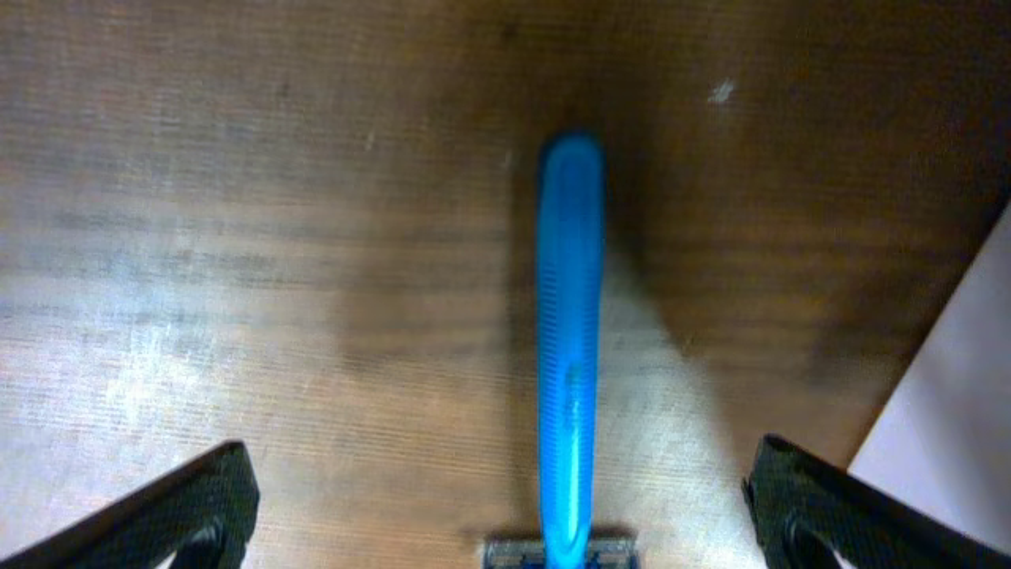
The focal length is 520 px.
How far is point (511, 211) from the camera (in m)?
0.09
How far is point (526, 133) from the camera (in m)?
0.09
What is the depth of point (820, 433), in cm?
11.7
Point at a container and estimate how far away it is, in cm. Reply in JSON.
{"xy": [964, 397], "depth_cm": 9.4}
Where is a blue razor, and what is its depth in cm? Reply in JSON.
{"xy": [569, 364], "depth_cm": 9.0}
